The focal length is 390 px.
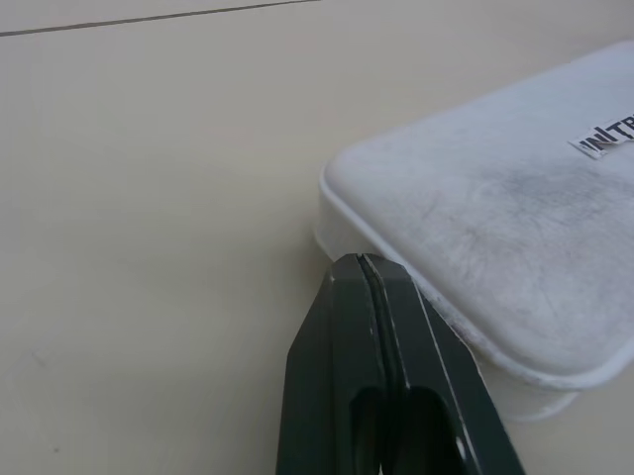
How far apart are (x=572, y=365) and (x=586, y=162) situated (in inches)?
2.75

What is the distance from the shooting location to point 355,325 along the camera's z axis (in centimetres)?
6.5

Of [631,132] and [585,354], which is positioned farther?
[631,132]

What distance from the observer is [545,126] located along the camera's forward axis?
4.97 inches

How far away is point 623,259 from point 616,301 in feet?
0.045

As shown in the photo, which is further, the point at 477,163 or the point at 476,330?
the point at 477,163

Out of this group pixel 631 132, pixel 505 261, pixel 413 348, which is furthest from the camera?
pixel 631 132

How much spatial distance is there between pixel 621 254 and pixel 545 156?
0.122 ft

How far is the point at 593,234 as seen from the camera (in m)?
0.094

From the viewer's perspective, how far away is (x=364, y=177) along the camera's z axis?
102mm

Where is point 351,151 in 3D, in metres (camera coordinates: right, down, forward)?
(0.010, -0.025, 0.110)

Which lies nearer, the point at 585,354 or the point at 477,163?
the point at 585,354

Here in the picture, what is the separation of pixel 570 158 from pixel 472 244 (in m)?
0.055

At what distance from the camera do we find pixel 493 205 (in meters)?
0.097

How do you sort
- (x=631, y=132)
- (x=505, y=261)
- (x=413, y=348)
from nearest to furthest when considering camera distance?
(x=413, y=348) < (x=505, y=261) < (x=631, y=132)

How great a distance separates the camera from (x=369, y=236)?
9.4 cm

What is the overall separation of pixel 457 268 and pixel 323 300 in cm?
3.0

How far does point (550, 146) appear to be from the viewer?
0.118m

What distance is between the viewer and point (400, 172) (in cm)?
10.3

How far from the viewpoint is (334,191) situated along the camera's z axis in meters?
0.104

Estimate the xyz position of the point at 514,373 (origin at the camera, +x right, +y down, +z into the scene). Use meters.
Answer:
(0.038, 0.026, 0.074)

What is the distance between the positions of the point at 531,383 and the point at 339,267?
44mm

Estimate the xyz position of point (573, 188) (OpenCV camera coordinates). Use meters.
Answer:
(0.069, -0.014, 0.105)
